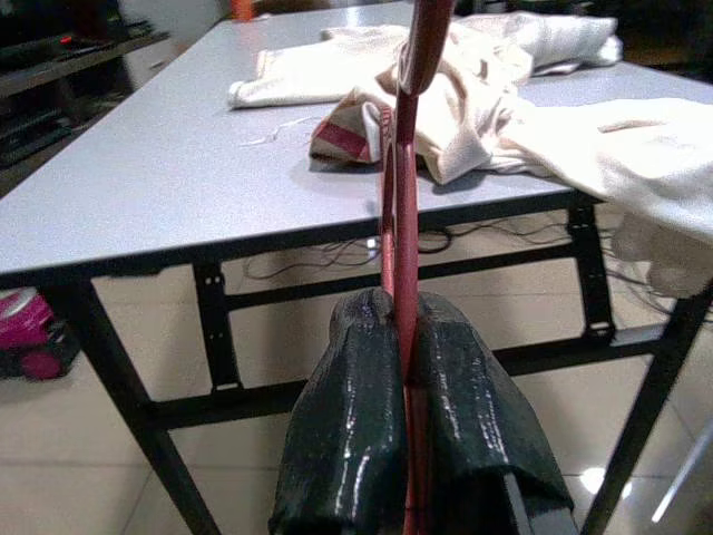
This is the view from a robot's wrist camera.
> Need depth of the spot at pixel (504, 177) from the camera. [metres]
0.324 metres
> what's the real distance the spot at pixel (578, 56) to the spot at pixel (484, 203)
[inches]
15.6 inches
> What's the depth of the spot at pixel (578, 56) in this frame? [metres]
0.568 metres
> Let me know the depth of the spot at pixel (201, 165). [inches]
15.6 inches
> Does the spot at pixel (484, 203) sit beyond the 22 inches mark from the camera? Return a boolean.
false
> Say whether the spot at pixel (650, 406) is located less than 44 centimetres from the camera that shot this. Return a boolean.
false
